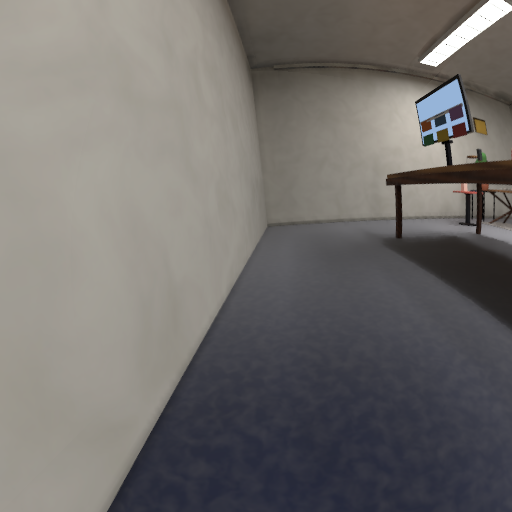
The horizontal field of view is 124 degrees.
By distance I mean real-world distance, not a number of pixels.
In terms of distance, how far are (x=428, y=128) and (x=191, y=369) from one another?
10.271 feet

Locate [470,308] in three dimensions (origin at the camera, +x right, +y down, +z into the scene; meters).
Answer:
(1.050, 0.257, 0.798)

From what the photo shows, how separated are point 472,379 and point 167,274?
104.1 cm

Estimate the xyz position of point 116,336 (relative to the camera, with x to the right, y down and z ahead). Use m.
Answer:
(-0.308, 0.178, 0.438)

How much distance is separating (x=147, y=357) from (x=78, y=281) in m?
0.295

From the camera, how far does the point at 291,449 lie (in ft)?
1.368

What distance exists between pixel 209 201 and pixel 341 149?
142.78 inches

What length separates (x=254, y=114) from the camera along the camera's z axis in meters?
3.612

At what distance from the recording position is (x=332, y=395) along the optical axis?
57.0cm

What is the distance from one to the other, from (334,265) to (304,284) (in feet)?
1.412

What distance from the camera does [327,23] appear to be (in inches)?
83.84

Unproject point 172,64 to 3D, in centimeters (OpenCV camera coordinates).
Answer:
(-33.5, -76.9, 68.7)

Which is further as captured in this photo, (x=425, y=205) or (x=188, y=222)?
(x=425, y=205)

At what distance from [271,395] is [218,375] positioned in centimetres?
20.1

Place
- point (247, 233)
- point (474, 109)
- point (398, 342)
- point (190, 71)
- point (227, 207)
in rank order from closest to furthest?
point (398, 342)
point (190, 71)
point (227, 207)
point (247, 233)
point (474, 109)

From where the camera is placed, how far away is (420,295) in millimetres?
1045

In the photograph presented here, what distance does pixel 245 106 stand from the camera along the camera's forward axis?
2.607 meters

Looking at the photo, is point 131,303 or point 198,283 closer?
point 131,303

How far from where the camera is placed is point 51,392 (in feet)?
0.772

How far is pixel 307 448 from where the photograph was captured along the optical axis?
413mm

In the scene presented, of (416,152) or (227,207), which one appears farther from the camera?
(416,152)

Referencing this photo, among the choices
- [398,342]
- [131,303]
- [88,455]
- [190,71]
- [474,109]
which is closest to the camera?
[88,455]

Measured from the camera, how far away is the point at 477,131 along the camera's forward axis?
310.7 centimetres
